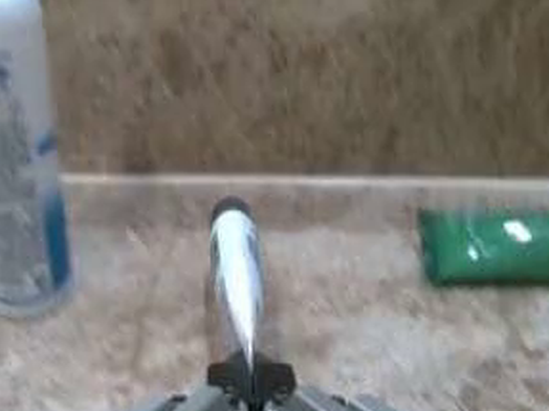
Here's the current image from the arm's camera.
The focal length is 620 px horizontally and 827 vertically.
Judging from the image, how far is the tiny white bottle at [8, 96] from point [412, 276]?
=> ~19.4 centimetres
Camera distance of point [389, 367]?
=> ~25.9 centimetres
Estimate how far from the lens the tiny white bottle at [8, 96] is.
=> ~24.0 centimetres
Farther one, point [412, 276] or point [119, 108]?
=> point [119, 108]
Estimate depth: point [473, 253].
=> ~30.2 centimetres
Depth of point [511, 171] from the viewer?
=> ~37.9 centimetres
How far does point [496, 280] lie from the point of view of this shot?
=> ~30.2 centimetres
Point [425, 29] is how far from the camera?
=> ~35.3 centimetres
